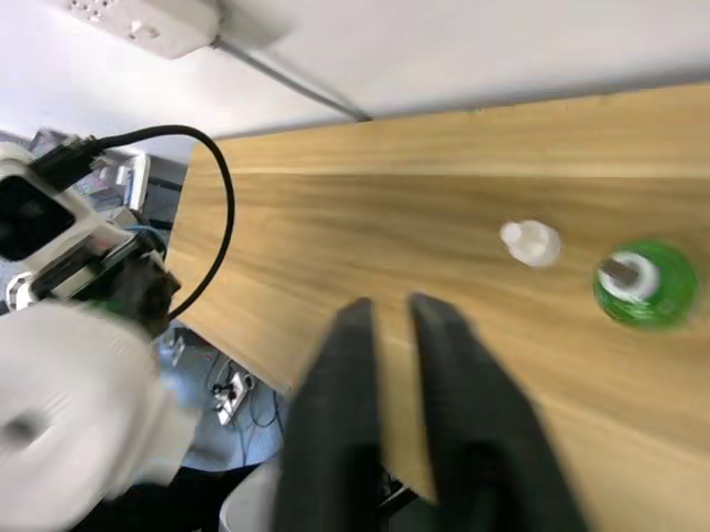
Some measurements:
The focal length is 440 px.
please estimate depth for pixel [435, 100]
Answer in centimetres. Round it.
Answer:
43 cm
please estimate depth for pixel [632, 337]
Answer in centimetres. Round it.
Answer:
24 cm
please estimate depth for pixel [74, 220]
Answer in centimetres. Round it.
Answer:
23 cm
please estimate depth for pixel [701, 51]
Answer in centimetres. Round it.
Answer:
27 cm
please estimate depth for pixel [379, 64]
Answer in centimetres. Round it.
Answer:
41 cm
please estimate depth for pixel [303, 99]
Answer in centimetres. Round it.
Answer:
53 cm
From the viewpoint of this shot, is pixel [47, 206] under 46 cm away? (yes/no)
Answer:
yes
